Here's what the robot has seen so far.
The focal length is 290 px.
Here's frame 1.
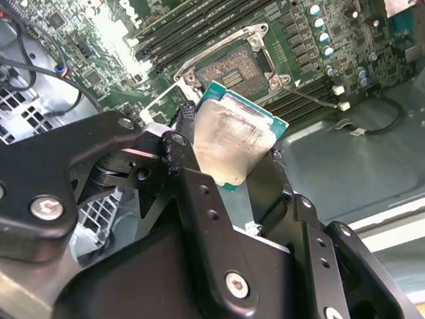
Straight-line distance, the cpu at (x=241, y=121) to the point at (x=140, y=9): 18.3 cm.
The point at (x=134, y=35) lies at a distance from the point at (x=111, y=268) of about 25.8 cm.
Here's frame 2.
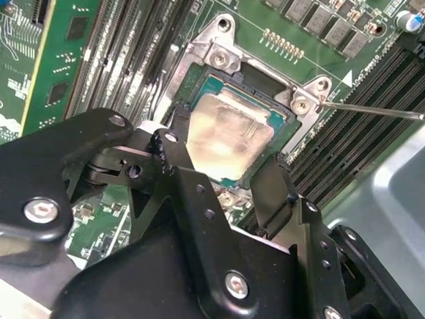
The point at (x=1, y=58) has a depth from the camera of 13.2 cm.
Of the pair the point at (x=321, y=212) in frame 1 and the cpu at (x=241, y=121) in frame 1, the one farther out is the point at (x=321, y=212) in frame 1.
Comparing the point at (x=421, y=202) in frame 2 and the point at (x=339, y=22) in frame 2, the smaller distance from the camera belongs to the point at (x=339, y=22) in frame 2.
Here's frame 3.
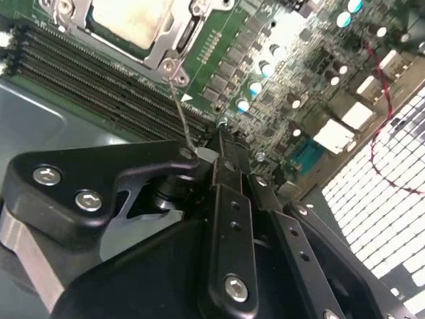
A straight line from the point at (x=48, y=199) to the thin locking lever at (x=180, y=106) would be 15.2 cm long.
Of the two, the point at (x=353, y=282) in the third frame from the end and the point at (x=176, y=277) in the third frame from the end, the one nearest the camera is the point at (x=176, y=277) in the third frame from the end.
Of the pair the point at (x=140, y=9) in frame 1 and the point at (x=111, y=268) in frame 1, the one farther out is the point at (x=140, y=9) in frame 1.
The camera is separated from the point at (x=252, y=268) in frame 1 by 7.6 cm.
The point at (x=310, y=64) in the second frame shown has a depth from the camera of 13.7 cm.
